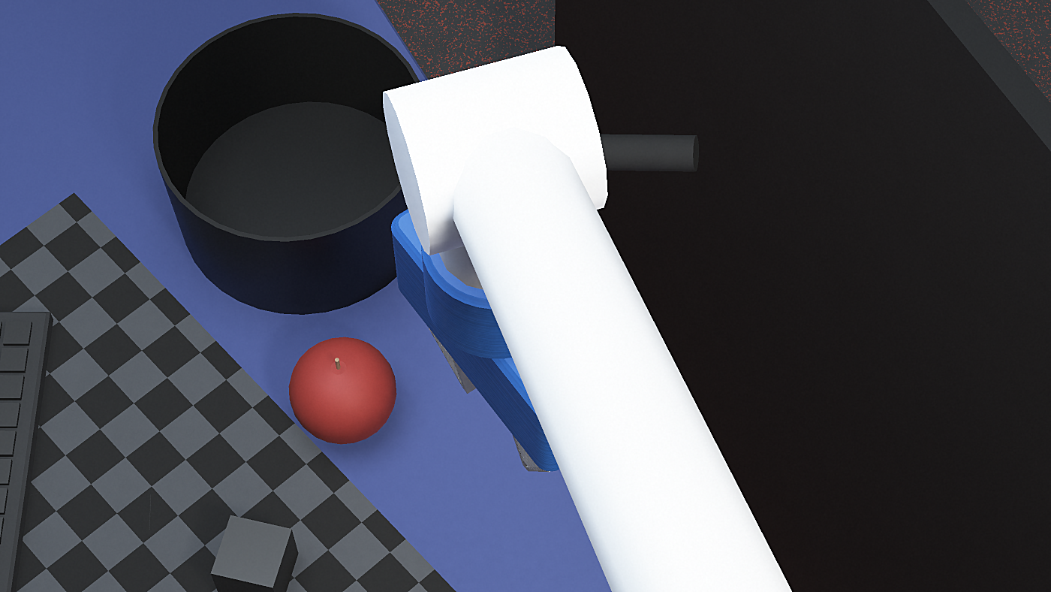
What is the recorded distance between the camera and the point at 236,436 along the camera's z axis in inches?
49.74

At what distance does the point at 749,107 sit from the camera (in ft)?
5.142

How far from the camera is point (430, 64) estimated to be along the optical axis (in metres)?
2.493

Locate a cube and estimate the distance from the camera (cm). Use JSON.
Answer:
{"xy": [254, 557], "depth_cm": 118.4}

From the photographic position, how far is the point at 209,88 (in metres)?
1.324

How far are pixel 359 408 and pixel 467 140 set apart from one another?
45.5cm

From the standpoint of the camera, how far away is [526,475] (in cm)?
125.0

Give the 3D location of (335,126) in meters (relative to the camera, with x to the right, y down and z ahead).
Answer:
(-0.127, -0.113, 1.372)

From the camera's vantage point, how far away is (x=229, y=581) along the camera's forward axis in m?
1.183

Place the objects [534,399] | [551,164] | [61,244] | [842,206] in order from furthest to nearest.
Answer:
[842,206], [61,244], [551,164], [534,399]

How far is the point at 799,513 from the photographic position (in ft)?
6.218

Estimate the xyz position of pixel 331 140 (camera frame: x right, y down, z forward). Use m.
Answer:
(-0.130, -0.103, 1.366)

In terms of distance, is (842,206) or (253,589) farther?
(842,206)

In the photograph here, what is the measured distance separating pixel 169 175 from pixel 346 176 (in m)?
0.124

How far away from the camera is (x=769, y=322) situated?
1739mm

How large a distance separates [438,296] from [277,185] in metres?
0.488

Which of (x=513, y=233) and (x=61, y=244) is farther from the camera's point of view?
(x=61, y=244)

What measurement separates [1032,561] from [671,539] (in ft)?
2.945
